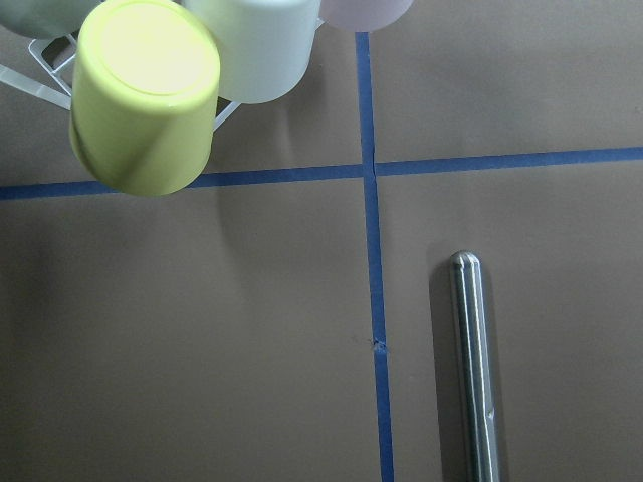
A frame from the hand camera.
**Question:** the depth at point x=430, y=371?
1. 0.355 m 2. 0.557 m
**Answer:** 1

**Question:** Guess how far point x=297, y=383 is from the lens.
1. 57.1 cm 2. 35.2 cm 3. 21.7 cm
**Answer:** 2

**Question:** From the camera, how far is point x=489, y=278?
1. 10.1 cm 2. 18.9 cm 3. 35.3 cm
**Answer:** 3

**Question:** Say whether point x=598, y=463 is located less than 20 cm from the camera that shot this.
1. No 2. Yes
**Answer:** 1

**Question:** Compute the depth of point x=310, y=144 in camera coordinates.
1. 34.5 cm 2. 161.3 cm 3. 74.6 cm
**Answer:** 1

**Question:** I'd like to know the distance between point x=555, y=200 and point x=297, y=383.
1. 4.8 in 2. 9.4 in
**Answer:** 2

